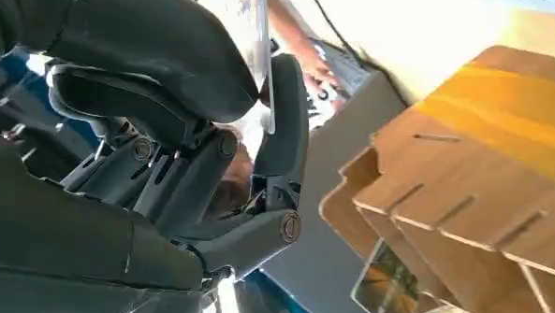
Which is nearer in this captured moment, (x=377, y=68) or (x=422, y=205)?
(x=422, y=205)

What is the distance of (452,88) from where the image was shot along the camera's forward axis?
0.239 metres

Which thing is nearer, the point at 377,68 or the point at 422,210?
the point at 422,210

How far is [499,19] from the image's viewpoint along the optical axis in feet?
0.721

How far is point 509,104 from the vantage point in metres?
0.211

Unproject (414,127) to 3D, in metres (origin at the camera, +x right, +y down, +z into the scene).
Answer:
(0.078, -0.017, 0.234)

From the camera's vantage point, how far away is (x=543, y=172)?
0.179m

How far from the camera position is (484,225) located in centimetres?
17.7

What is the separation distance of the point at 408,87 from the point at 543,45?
22.2cm

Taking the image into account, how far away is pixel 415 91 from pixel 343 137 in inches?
3.51

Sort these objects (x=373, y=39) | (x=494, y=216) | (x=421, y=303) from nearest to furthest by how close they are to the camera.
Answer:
(x=494, y=216) → (x=421, y=303) → (x=373, y=39)

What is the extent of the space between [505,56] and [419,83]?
0.162 meters

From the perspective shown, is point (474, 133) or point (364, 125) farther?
point (364, 125)

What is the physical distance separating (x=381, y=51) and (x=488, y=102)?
218 mm

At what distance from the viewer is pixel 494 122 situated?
20.8cm

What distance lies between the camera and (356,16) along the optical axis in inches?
15.77

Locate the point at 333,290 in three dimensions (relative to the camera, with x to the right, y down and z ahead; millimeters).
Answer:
(67, 160, 498)

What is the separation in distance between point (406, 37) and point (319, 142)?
0.148 meters

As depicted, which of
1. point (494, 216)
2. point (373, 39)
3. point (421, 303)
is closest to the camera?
point (494, 216)

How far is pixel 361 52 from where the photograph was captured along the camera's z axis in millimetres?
483

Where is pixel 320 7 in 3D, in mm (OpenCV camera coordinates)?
(49, -172, 457)

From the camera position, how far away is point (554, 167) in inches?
6.98
